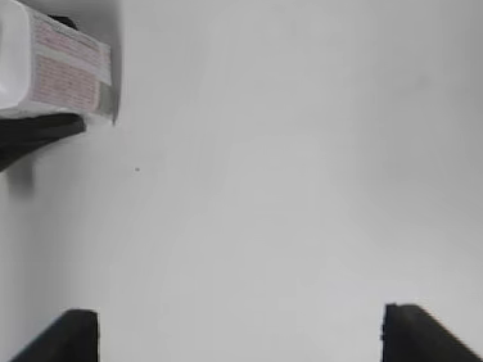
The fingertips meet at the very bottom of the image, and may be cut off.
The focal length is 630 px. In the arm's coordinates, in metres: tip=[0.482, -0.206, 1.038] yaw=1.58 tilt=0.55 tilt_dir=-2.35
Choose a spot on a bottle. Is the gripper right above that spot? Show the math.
Bottle: pixel (27, 59)
Where the gripper would land: (411, 245)
Offset right in the image ≈ -0.177 m
Offset up in the image ≈ 0.099 m
Image right, in the arm's axes = (cos(yaw), sin(yaw)) = (cos(1.58), sin(1.58)) = (-0.009, 1.000)
Image up, in the arm's axes = (-sin(yaw), cos(yaw)) = (-1.000, -0.009)
Move = offset right × image right + offset up × image up = -0.177 × (-0.009, 1.000) + 0.099 × (-1.000, -0.009) = (-0.097, -0.178) m
New position = tip + move = (0.482, -0.206) + (-0.097, -0.178) = (0.385, -0.384) m
Distance to move = √((-0.097)² + (-0.178)²) = 0.203 m
Lined up (within 0.02 m)? 0.203 ≥ 0.02, so no
